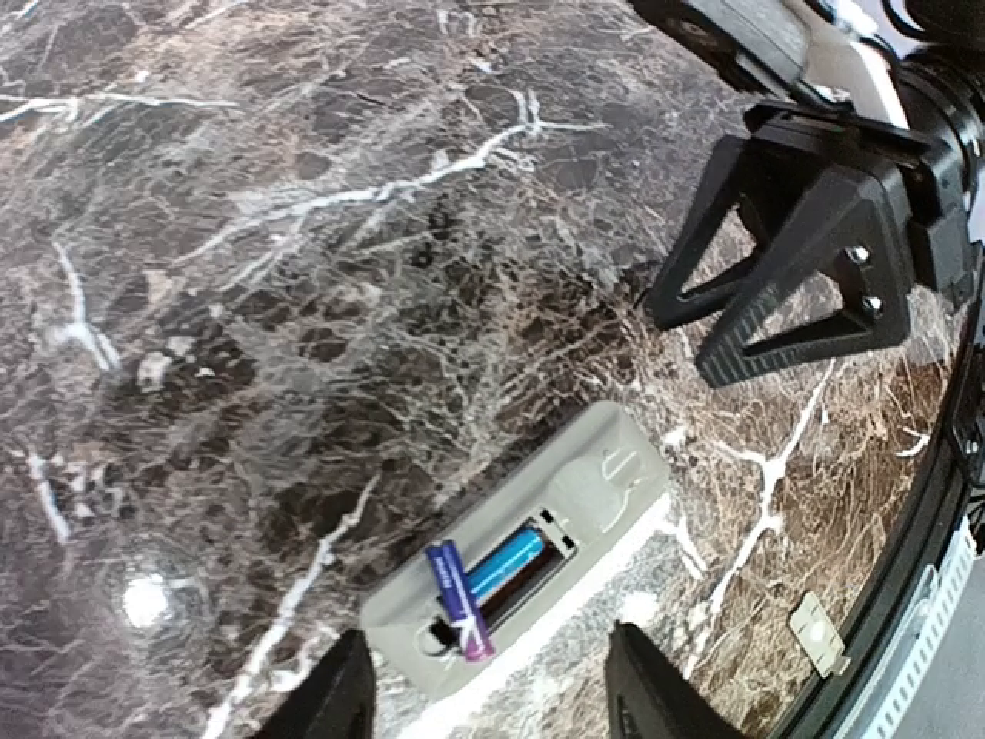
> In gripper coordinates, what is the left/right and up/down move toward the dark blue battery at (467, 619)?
It's 0.007 m left and 0.051 m down in the gripper's frame.
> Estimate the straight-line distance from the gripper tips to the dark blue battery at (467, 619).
I'd put it at 0.072 m.
